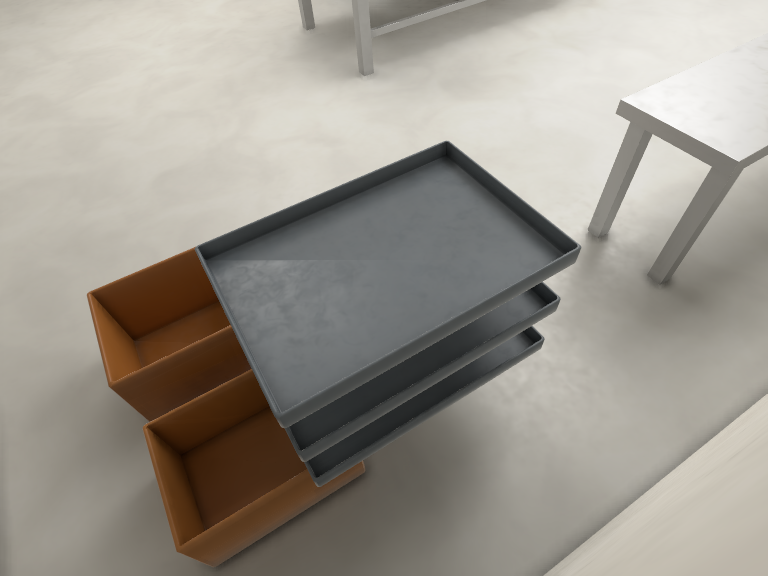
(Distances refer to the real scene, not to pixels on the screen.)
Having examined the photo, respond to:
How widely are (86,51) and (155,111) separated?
1.174 metres

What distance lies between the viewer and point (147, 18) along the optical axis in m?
3.645

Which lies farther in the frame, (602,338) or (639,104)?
(602,338)

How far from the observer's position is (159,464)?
47.25 inches

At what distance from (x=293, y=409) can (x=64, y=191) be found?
222.4 cm

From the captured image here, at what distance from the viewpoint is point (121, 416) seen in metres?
1.536

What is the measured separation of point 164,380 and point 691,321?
176.8 cm

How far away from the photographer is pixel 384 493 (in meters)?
1.337

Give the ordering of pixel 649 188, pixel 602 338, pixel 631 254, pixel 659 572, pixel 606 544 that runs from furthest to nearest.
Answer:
1. pixel 649 188
2. pixel 631 254
3. pixel 602 338
4. pixel 606 544
5. pixel 659 572

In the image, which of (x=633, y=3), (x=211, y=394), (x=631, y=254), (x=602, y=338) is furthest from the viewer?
(x=633, y=3)

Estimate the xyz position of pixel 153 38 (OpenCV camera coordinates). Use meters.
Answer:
(-1.700, -1.840, 3.402)

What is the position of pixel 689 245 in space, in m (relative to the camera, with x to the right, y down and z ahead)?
(1.058, -0.147, 1.598)

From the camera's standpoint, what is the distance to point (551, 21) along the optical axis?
3196 millimetres

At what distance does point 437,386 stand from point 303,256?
497mm

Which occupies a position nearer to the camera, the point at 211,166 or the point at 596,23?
the point at 211,166

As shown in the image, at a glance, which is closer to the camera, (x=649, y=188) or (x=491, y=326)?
(x=491, y=326)

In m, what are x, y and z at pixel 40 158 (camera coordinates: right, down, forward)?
(-1.869, -0.705, 2.511)

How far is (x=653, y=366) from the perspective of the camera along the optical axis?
1.537 m

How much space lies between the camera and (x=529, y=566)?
3.952 feet

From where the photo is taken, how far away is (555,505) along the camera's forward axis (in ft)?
4.237

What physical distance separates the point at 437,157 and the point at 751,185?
5.575 ft

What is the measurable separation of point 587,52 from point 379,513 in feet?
9.653

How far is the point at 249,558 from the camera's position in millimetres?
1254
